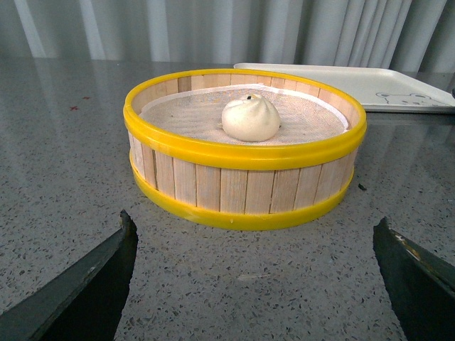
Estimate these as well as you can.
What is the remaining forward travel for the fingers to reach the steamer basket @ [242, 185]? (Unit: mm) Reply in plain English.
84 mm along the approach axis.
Is the arm lined up on the steamer basket @ [242, 185], give or take 18 mm? True or false?
False
